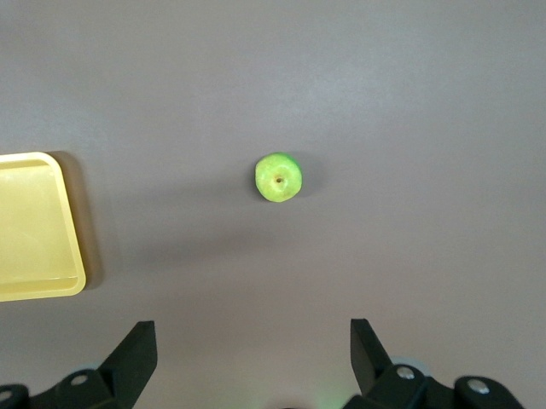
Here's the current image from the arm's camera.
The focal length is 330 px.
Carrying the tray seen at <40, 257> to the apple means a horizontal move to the right in the frame.
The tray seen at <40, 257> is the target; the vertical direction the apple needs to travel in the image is down.
